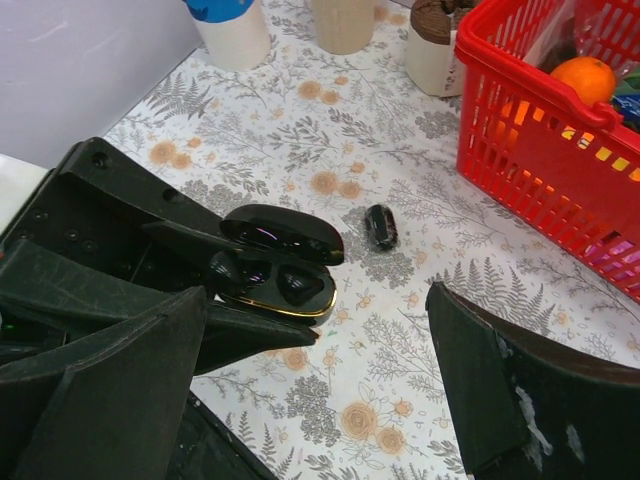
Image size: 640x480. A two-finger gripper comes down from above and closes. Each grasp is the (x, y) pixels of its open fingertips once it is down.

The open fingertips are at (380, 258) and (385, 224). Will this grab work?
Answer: No

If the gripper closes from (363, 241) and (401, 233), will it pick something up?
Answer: Yes

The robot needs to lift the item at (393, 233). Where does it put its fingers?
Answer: [[359, 233], [402, 226]]

